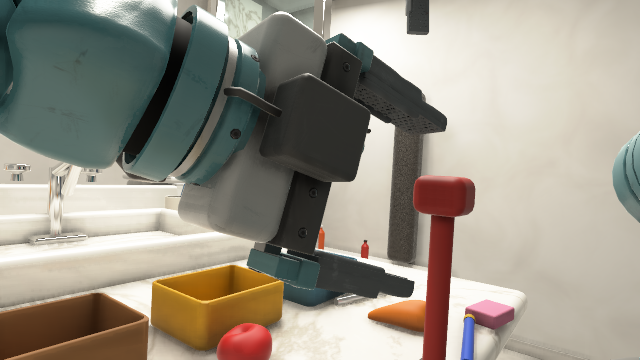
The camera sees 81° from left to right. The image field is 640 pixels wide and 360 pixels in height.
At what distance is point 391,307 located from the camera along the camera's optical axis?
0.458 metres

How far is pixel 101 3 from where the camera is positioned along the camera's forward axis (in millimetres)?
109

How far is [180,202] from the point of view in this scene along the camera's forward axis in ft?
0.554

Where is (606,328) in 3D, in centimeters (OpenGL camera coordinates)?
(162.7, -84.3, -212.6)

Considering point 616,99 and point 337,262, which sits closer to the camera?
point 337,262

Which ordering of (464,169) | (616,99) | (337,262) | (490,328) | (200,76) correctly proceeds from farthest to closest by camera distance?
(464,169) → (616,99) → (490,328) → (337,262) → (200,76)

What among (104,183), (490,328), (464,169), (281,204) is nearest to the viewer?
(281,204)

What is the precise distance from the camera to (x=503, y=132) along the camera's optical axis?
8.092 ft

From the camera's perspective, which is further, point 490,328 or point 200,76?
point 490,328

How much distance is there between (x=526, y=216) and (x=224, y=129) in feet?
8.623

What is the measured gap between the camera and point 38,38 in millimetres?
97

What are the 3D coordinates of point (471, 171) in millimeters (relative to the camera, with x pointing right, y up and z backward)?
(1045, 59, -2583)

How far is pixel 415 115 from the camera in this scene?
0.221 metres

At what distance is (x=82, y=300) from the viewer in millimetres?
362

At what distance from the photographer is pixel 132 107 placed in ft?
0.384

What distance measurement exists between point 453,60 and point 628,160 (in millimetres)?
2594

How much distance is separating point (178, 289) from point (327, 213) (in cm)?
287.8

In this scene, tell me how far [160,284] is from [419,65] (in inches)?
108.81

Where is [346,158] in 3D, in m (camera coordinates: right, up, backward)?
(0.010, 0.008, -0.145)

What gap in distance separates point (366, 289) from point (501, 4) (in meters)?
2.855

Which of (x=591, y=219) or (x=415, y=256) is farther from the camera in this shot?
(x=415, y=256)

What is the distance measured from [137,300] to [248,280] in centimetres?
14.9

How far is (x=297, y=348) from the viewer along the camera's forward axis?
0.385m
